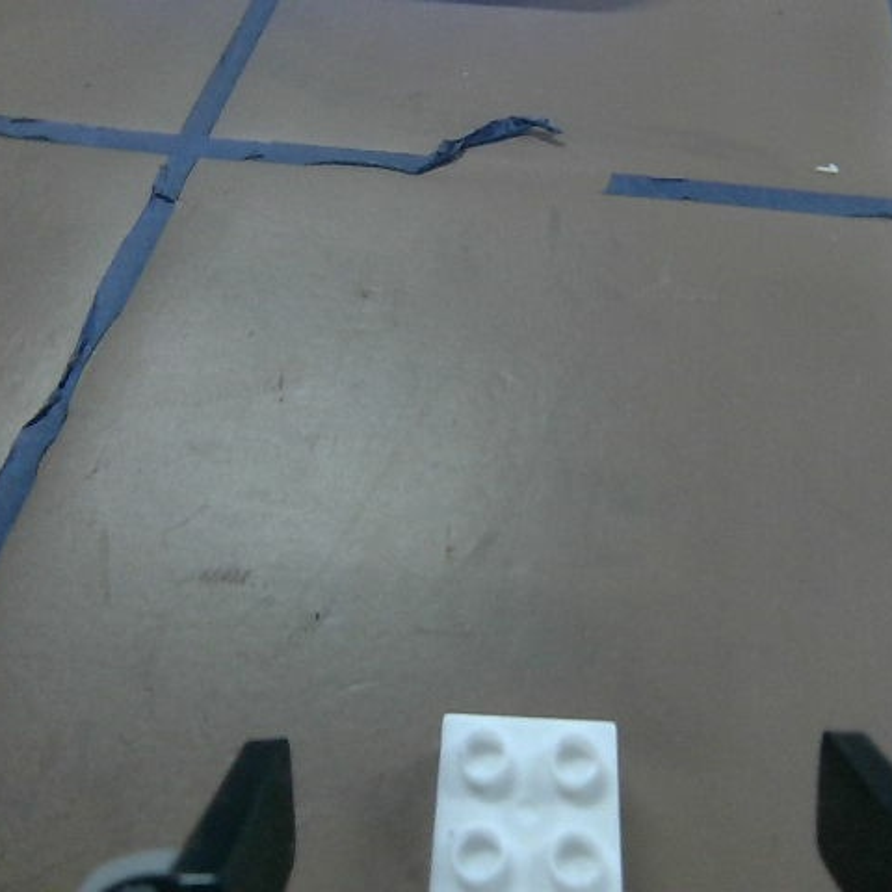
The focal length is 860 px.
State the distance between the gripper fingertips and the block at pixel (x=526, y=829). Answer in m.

0.018

